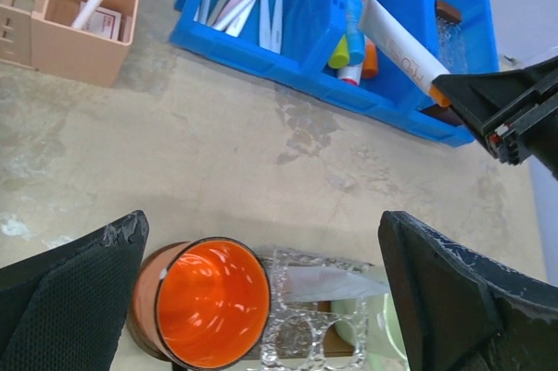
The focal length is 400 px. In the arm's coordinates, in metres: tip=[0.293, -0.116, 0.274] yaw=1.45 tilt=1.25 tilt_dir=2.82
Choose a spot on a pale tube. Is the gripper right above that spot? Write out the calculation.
Pale tube: at (380, 26)
Going straight down, the gripper lands at: (126, 268)
Offset right in the image ≈ 0.202 m
Offset up in the image ≈ 0.260 m
Image right, in the arm's axes = (cos(yaw), sin(yaw)) = (cos(1.45), sin(1.45)) = (0.121, 0.993)
Image up, in the arm's axes = (-sin(yaw), cos(yaw)) = (-0.993, 0.121)
Move = offset right × image right + offset up × image up = 0.202 × (0.121, 0.993) + 0.260 × (-0.993, 0.121) = (-0.234, 0.232) m
Target = tip + move = (0.293, -0.116) + (-0.234, 0.232) = (0.059, 0.116) m
Distance to move = √((-0.234)² + 0.232²) = 0.330 m
Lined up (within 0.02 m)? 0.330 ≥ 0.02, so no
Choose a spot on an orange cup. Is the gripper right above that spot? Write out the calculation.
Orange cup: at (200, 306)
Going straight down, the gripper lands at: (126, 268)
Offset right in the image ≈ 0.059 m
Offset up in the image ≈ -0.031 m
Image right, in the arm's axes = (cos(yaw), sin(yaw)) = (cos(1.45), sin(1.45)) = (0.121, 0.993)
Image up, in the arm's axes = (-sin(yaw), cos(yaw)) = (-0.993, 0.121)
Move = offset right × image right + offset up × image up = 0.059 × (0.121, 0.993) + (-0.031) × (-0.993, 0.121) = (0.038, 0.055) m
Target = tip + move = (0.293, -0.116) + (0.038, 0.055) = (0.331, -0.061) m
Distance to move = √(0.038² + 0.055²) = 0.067 m
Lined up (within 0.02 m)? 0.067 ≥ 0.02, so no
